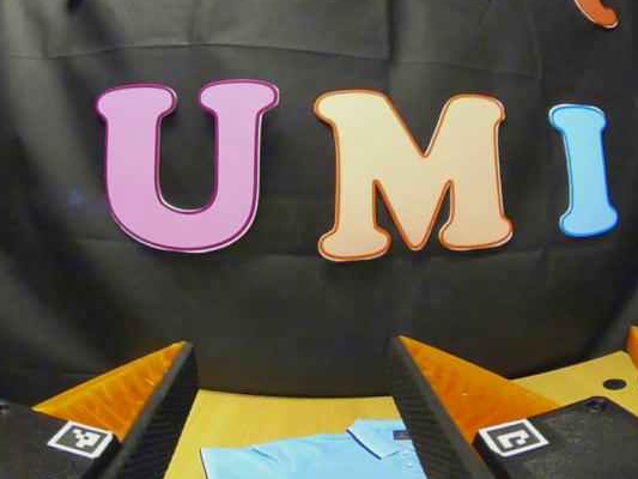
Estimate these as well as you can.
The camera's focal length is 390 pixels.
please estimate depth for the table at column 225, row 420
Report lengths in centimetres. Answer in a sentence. From the lens, the table at column 225, row 420 is about 55.0 centimetres away.
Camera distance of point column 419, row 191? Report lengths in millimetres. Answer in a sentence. The z-distance from the camera to point column 419, row 191 is 588 millimetres.
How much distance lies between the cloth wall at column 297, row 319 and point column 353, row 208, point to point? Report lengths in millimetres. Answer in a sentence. The cloth wall at column 297, row 319 and point column 353, row 208 are 220 millimetres apart.
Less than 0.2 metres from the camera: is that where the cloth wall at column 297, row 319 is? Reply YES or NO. NO
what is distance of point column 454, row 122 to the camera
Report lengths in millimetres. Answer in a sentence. The camera is separated from point column 454, row 122 by 583 millimetres.
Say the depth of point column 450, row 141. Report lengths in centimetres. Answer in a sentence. Measured from the camera, point column 450, row 141 is 58.5 centimetres away.
